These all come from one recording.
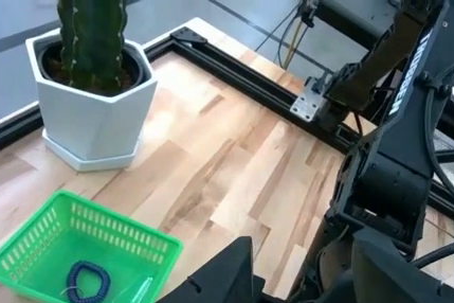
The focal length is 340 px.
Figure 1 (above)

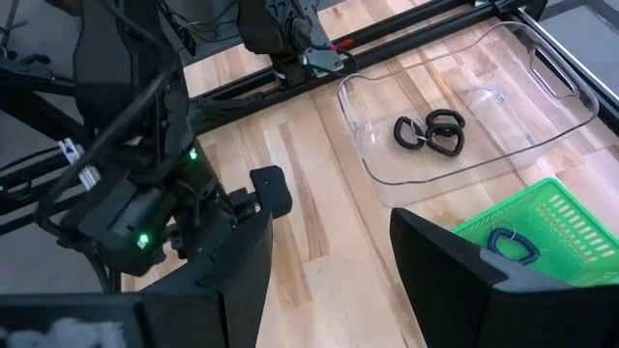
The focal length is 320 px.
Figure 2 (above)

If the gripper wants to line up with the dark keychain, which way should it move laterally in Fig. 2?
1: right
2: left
1: right

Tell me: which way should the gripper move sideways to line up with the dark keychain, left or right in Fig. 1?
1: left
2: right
1: left

